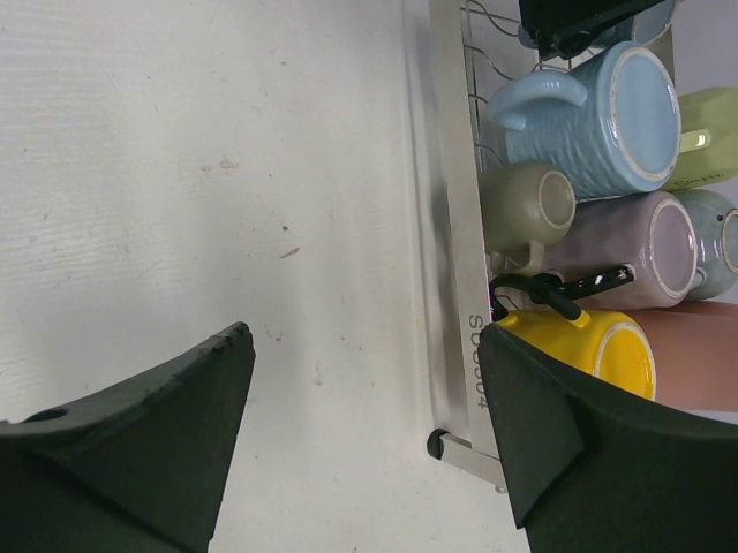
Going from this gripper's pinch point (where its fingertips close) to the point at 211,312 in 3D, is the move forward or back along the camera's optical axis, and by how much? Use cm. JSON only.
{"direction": "forward", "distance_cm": 12.0}

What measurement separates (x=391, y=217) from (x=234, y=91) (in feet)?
0.453

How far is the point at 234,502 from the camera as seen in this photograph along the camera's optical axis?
27.3cm

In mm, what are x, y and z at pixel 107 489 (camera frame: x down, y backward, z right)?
(32, -67, -40)

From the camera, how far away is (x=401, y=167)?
349mm

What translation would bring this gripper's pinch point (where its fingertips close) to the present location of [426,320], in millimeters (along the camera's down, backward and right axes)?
(15, -208, 45)

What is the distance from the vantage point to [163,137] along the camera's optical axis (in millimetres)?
257

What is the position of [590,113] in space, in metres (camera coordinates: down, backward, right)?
(-0.105, -0.282, 0.139)

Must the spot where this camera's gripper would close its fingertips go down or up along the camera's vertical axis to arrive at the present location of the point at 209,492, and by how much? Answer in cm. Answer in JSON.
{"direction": "down", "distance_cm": 3.5}

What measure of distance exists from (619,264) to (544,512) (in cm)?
25.0

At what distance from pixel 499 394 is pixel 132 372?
0.206m

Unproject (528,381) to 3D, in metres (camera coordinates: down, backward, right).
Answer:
(0.024, -0.105, 0.037)

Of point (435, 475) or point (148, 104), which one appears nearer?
point (148, 104)

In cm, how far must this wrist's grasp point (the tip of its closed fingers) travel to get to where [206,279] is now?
15.4

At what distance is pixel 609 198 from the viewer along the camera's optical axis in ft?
1.072

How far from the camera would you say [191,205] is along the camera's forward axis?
26.5cm

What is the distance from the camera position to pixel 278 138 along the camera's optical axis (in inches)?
11.60

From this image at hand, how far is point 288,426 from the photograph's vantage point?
0.962ft

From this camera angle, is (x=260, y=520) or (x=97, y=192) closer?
(x=97, y=192)

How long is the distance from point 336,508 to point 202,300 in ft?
0.561

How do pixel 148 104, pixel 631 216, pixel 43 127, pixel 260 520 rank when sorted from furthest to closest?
pixel 631 216 → pixel 260 520 → pixel 148 104 → pixel 43 127

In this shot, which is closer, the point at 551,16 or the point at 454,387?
the point at 551,16

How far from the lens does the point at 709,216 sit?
352 millimetres

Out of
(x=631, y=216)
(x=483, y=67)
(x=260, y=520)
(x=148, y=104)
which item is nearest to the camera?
(x=148, y=104)

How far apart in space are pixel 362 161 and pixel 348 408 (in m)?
0.178

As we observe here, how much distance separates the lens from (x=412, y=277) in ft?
1.152

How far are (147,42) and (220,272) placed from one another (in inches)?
5.42
